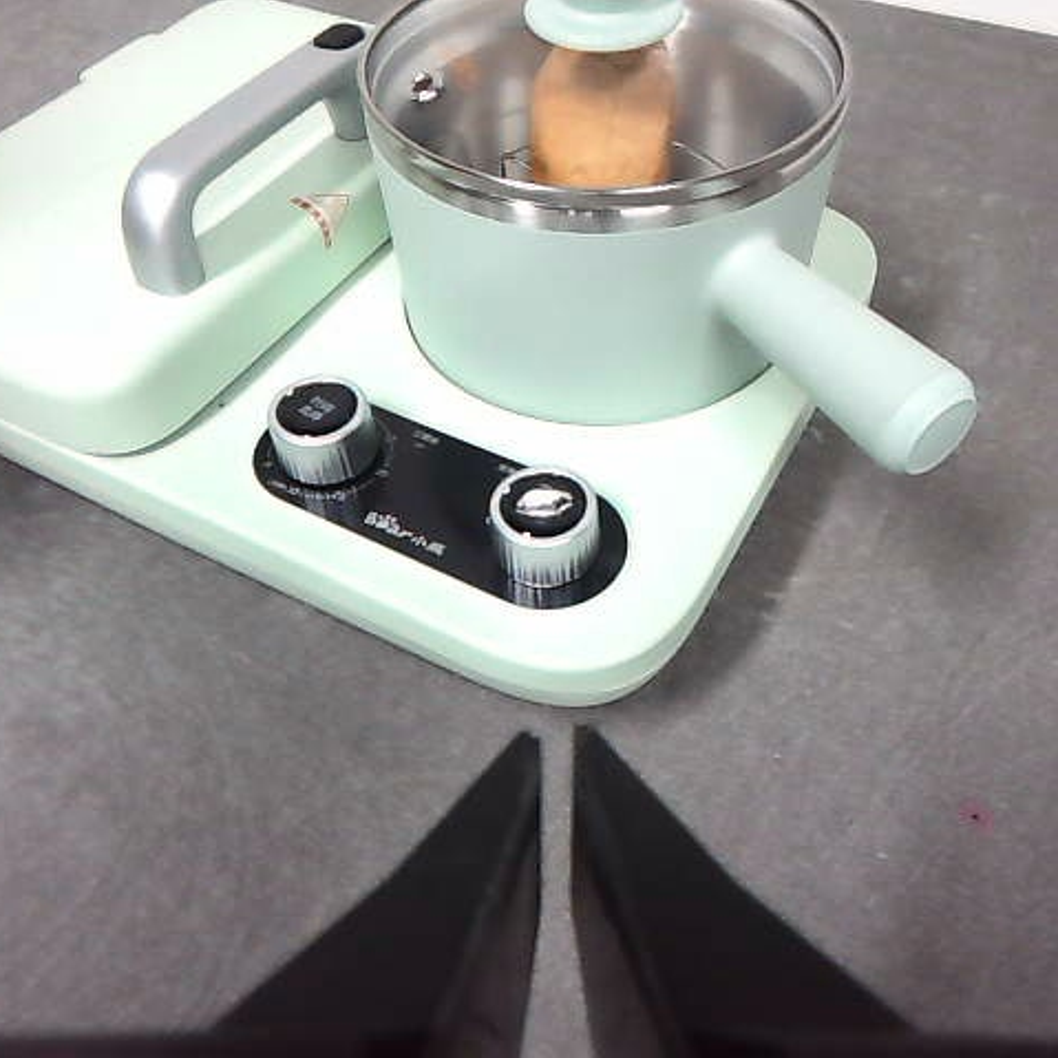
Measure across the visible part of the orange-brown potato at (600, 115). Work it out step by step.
Actual span ≈ 4.8 cm
Endpoints: (531, 115), (674, 115)
Apparent span = 674 − 531 = 143 px
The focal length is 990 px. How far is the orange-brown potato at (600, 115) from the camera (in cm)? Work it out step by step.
Distance = focal length × actual span ÷ apparent span = 990 × 4.8 ÷ 143 = 33.2 cm
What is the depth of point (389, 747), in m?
0.334
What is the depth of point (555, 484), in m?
0.308
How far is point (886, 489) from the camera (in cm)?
39.9
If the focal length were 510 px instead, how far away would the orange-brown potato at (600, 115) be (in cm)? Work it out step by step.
Distance = focal length × actual span ÷ apparent span = 510 × 4.8 ÷ 143 = 17.1 cm
